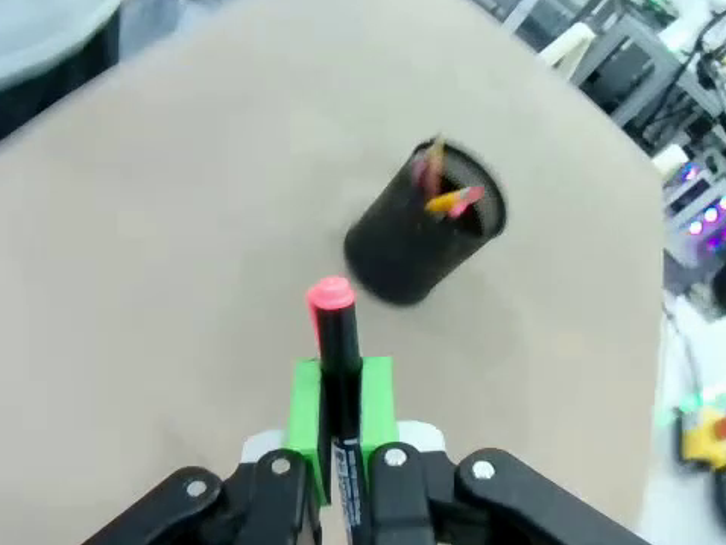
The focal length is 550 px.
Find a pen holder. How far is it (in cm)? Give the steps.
Pixel: (404, 249)
Opposite edges: (382, 192), (464, 260)
Size in the image = sqrt((464 - 382)^2 + (260 - 192)^2) = 107 px
Actual size ≈ 7.3 cm
Distance from the camera = focal length * actual size / size in the image = 550 * 7.3 / 107 = 37.5 cm
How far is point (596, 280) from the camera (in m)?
0.555
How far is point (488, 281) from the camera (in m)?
0.479
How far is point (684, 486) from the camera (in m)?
0.638
